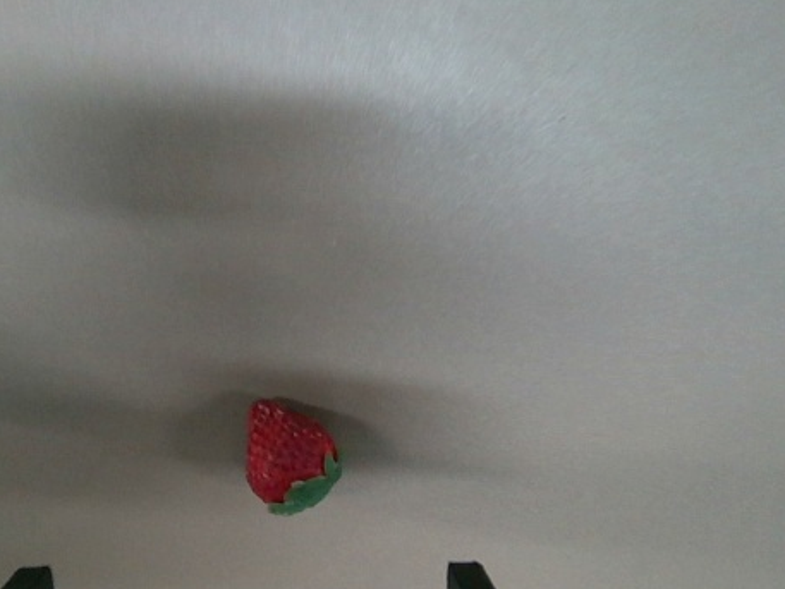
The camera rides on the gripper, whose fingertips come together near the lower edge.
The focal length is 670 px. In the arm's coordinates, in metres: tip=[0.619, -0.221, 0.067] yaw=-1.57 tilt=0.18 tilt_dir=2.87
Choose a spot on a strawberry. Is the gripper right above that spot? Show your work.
Strawberry: at (294, 467)
Spot straight below the gripper: (268, 473)
Gap right in the picture ≈ 0.008 m
Gap up in the picture ≈ 0.003 m
Picture right, in the arm's axes = (cos(yaw), sin(yaw)) = (cos(-1.57), sin(-1.57)) = (0.001, -1.000)
Picture up, in the arm's axes = (-sin(yaw), cos(yaw)) = (1.000, 0.001)
Move = gap right * picture right + gap up * picture up = 0.008 * (0.001, -1.000) + 0.003 * (1.000, 0.001) = (0.003, -0.008) m
New position = tip + move = (0.619, -0.221) + (0.003, -0.008) = (0.622, -0.229) m
Length of the move = sqrt(0.003^2 + (-0.008)^2) = 0.009 m
Lined up (within 0.02 m)? 0.009 < 0.02, so yes
